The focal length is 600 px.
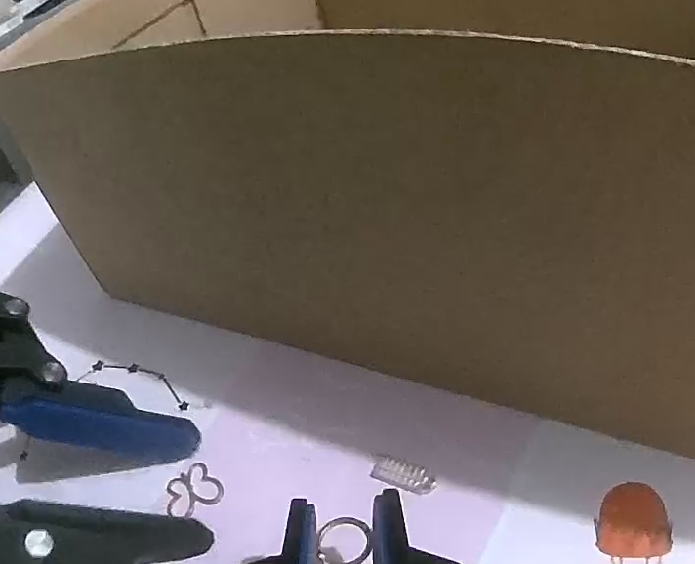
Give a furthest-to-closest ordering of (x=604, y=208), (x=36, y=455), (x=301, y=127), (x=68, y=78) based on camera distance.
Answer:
(x=36, y=455) > (x=68, y=78) > (x=301, y=127) > (x=604, y=208)

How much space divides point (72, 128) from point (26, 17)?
1486mm

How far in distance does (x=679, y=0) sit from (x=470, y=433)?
0.24 meters

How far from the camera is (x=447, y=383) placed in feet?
0.57

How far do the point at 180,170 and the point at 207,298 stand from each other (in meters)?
0.06

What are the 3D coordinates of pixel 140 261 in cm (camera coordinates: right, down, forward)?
(-7.3, -0.9, 20.4)

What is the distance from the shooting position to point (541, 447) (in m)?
0.16

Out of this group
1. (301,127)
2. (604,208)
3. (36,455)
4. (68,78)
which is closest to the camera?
(604,208)

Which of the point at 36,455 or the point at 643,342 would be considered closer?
the point at 643,342

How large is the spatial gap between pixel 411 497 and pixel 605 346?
0.07 meters

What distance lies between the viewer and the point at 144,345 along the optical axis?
0.22 metres

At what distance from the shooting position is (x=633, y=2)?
25.2 centimetres

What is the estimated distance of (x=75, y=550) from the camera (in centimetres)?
12.5

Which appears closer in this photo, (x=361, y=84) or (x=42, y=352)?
(x=361, y=84)

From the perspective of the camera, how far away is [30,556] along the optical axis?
11.4 centimetres

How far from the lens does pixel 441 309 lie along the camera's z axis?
148mm

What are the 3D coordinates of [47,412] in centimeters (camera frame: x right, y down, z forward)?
(-8.4, 3.4, 15.0)

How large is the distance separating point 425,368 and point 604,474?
2.38 inches

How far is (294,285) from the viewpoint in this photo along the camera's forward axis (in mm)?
171

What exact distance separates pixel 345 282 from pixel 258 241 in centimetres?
2.6

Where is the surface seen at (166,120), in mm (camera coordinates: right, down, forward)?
(-44, -41, 139)

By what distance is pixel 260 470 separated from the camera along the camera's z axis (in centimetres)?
17.1
